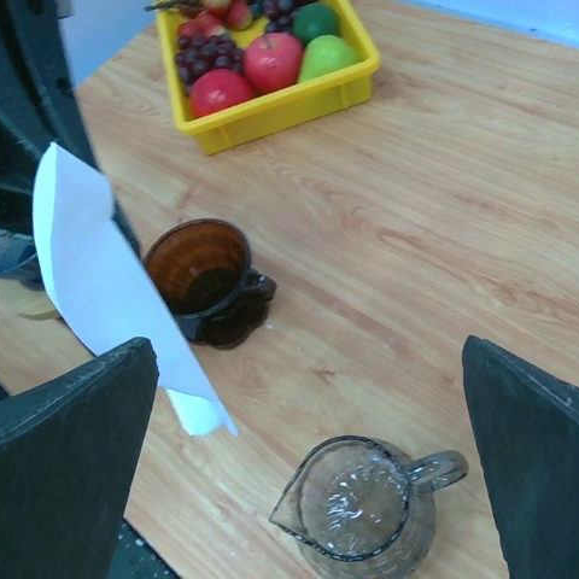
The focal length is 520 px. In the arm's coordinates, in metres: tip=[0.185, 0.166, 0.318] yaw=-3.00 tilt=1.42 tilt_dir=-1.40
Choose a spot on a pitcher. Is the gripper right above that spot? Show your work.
Pitcher: pixel (355, 507)
Where the gripper would land: (363, 485)
Gap right in the image: about -0.006 m
Gap up in the image: about -0.012 m
Image right, in the arm's axes = (cos(yaw), sin(yaw)) = (cos(-3.00), sin(-3.00)) = (-0.990, -0.141)
Image up, in the arm's axes = (-sin(yaw), cos(yaw)) = (0.141, -0.990)
Move = gap right * image right + gap up * image up = -0.006 * (-0.990, -0.141) + (-0.012) * (0.141, -0.990) = (0.004, 0.013) m
Target = tip + move = (0.185, 0.166) + (0.004, 0.013) = (0.189, 0.179) m
Length of the move = sqrt(0.004^2 + 0.013^2) = 0.014 m
Lined up (within 0.02 m)? 0.014 < 0.02, so yes
